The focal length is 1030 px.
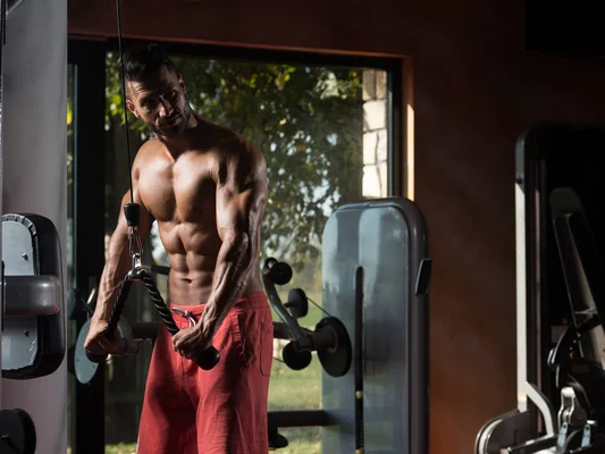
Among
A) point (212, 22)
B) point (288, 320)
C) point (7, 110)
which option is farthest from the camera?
point (212, 22)

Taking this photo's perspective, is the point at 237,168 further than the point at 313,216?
No

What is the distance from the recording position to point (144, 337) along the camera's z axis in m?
3.80

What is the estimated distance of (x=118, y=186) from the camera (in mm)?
4657

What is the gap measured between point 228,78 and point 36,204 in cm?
376

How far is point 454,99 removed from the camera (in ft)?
17.2

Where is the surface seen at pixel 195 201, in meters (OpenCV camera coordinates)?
(-0.34, -0.08, 3.31)

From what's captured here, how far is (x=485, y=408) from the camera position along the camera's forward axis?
528 cm

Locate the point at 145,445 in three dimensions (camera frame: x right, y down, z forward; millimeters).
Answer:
(-513, 716, 3369)

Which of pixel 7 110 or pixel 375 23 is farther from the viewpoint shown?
pixel 375 23

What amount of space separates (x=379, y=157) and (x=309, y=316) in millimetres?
875

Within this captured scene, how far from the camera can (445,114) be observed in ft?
17.1

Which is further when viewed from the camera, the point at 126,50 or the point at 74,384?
the point at 74,384

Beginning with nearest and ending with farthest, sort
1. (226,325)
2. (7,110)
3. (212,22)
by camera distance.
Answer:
1. (7,110)
2. (226,325)
3. (212,22)

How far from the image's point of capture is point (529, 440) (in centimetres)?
472

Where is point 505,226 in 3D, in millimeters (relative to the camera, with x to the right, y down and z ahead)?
(1054, -3, 5349)

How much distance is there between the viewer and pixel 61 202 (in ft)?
4.02

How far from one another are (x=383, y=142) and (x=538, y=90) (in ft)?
3.01

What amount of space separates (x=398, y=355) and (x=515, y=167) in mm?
1657

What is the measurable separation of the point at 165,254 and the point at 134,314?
12.2 inches

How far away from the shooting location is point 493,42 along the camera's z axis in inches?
210

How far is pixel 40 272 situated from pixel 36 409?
19 centimetres

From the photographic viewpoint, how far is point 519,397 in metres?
4.95
